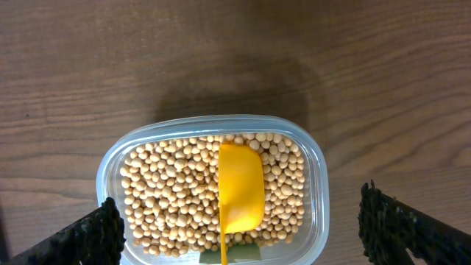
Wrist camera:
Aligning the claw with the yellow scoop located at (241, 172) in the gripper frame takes 0.5 cm right and 2.4 cm down.
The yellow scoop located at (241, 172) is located 7.2 cm from the end effector's fingertips.
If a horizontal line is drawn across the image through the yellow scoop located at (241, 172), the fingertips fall below it.
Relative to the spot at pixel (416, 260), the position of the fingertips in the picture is higher.
